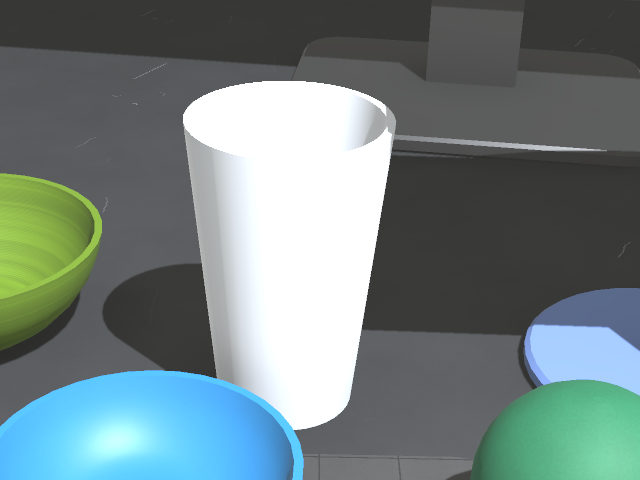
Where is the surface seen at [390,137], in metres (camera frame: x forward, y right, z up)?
(0.380, 0.023, 0.034)

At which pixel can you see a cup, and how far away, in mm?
[288,234], 374 mm

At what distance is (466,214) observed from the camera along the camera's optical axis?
581mm

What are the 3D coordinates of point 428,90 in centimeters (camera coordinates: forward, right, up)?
(70.6, 6.6, 9.1)

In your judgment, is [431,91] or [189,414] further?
[431,91]

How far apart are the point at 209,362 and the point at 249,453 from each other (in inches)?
3.07

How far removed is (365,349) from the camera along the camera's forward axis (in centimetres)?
47.0

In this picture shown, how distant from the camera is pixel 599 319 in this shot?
0.480m

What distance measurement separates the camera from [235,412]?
394 millimetres

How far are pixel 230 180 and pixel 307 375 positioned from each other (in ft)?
0.266

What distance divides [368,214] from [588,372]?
0.396 ft

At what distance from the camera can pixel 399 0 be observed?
909mm

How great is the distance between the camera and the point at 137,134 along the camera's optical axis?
25.91 inches

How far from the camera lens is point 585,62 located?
2.495 feet

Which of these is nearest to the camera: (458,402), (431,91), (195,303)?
(458,402)

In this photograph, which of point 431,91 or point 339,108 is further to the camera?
point 431,91

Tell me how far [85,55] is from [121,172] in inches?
7.50

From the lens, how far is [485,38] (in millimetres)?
702
